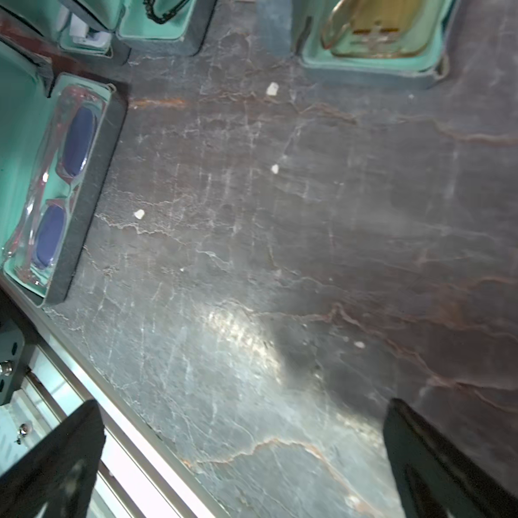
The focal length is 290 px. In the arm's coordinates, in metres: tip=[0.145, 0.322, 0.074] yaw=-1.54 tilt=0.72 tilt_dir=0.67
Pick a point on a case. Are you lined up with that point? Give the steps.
Case: at (290, 20)
Spot straight below the gripper: (299, 370)
Error right in the image ~ 0.012 m (measured parallel to the ground, though from here the point appears left of the landing spot)
Error up in the image ~ 0.141 m
Image right, in the arm's axes = (cos(yaw), sin(yaw)) = (cos(-1.54), sin(-1.54)) = (0.031, -1.000)
Image up, in the arm's axes = (-sin(yaw), cos(yaw)) = (1.000, 0.031)
Move = error right * image right + error up * image up = 0.012 * (0.031, -1.000) + 0.141 * (1.000, 0.031) = (0.141, -0.008) m
Target = tip + move = (0.145, 0.322) + (0.141, -0.008) = (0.286, 0.314) m
Length of the move = sqrt(0.141**2 + (-0.008)**2) = 0.141 m
Lined up (within 0.02 m)? 0.141 >= 0.02, so no
